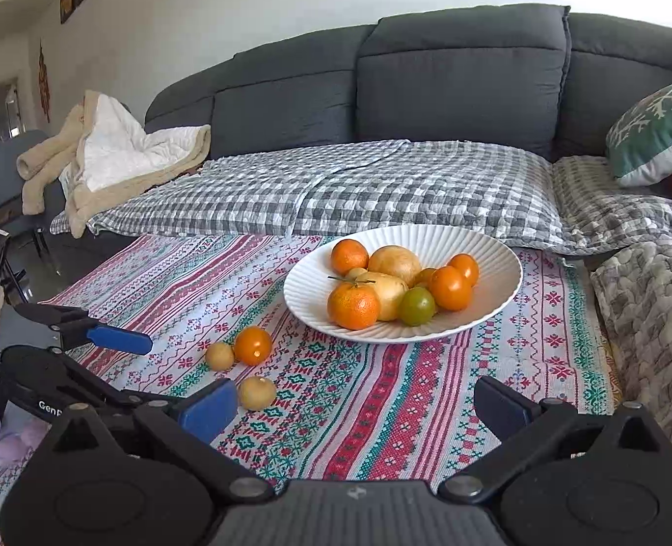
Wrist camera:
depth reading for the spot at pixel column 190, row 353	0.330 m
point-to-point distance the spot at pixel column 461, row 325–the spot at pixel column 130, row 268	0.559 m
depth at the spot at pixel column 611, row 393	0.184 m
